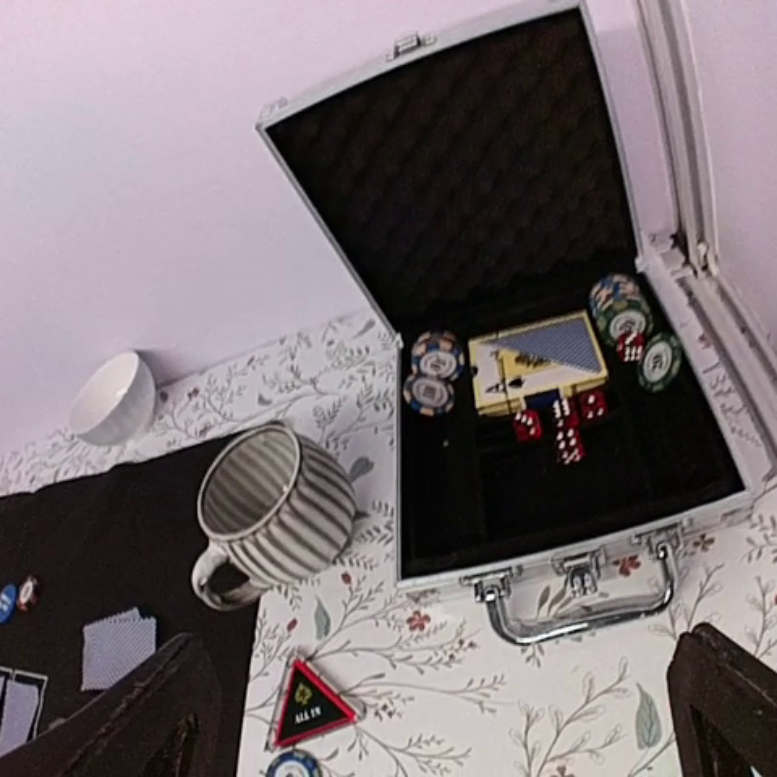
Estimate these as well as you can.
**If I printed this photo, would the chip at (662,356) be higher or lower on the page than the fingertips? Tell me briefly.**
The chip at (662,356) is higher in the photo.

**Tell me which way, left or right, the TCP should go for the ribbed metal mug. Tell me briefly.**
Left, I think.

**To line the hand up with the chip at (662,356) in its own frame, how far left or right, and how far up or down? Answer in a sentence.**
You'd move 5.7 in right and 1.6 in down.

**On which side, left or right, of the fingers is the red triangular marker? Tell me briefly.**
Going by the photo, left.

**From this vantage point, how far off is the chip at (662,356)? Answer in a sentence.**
That's 13.2 in.

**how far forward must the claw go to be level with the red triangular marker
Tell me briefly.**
Around 4.5 in forward.

